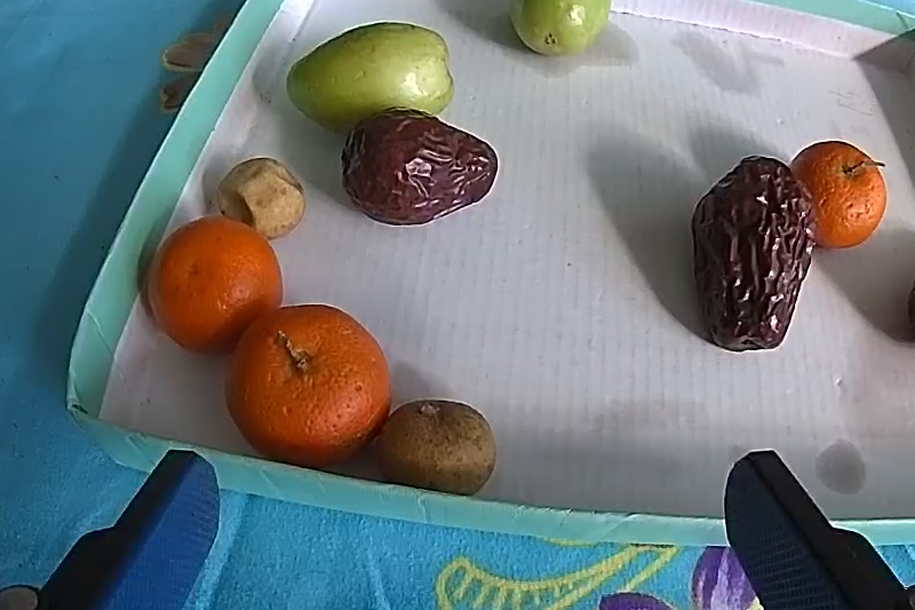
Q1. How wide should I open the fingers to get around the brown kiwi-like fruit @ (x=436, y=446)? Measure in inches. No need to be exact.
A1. 1 inch.

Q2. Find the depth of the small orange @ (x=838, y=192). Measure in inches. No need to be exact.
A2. 8 inches.

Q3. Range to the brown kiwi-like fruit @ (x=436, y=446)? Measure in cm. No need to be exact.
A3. 15 centimeters.

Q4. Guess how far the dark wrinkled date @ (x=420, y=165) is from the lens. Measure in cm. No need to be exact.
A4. 20 centimeters.

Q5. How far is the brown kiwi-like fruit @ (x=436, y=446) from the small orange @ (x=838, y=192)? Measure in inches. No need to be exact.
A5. 6 inches.

